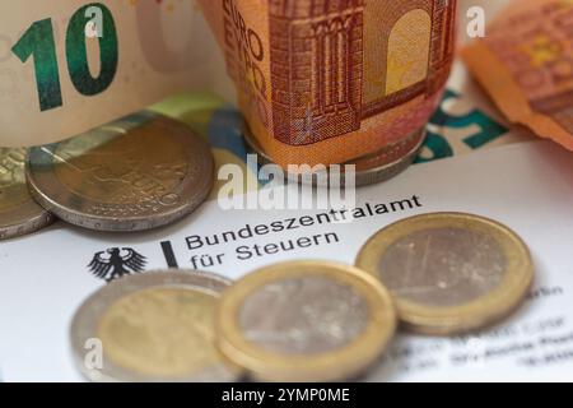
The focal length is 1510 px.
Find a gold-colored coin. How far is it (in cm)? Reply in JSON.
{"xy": [306, 321], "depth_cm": 19.0}
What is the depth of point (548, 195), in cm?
21.5
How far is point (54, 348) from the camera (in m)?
0.19
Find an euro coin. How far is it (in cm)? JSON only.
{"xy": [124, 174], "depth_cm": 21.6}
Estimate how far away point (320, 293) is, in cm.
19.4
